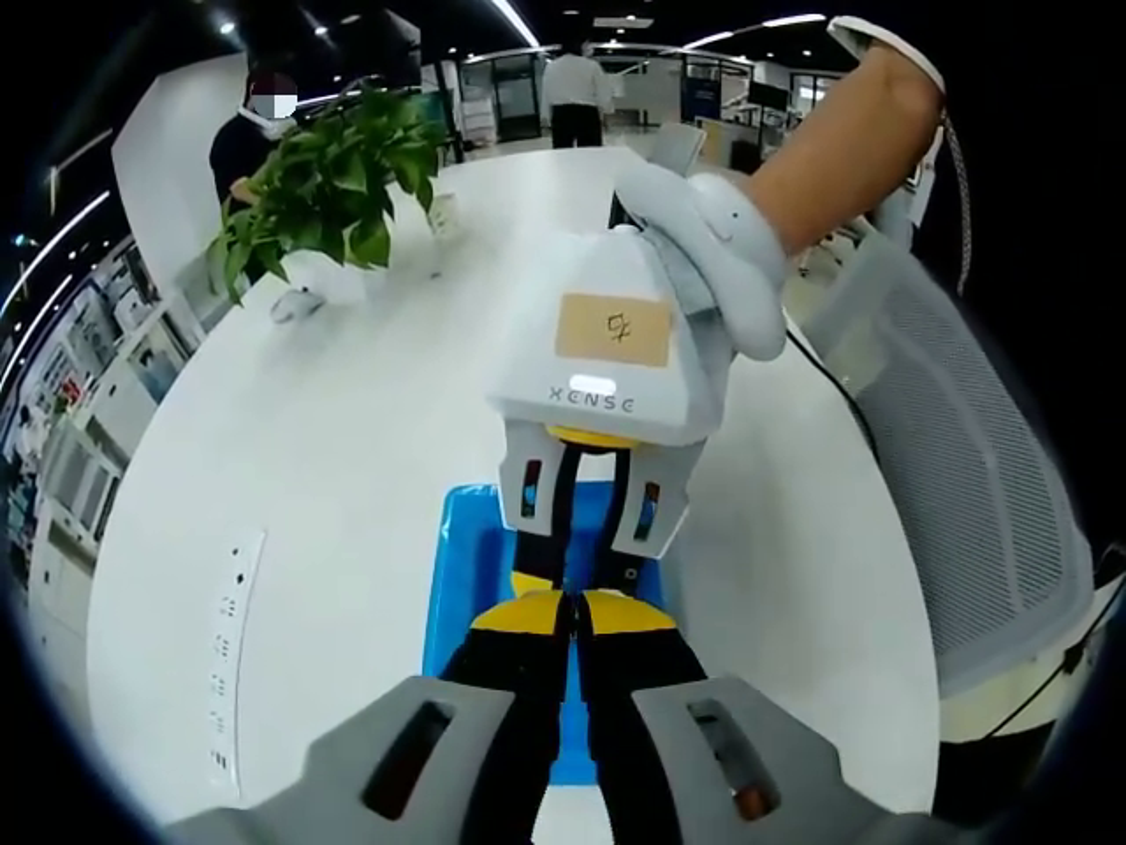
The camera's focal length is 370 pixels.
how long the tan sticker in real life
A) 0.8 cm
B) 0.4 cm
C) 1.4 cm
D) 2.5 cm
D

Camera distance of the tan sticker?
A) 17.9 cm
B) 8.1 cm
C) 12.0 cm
B

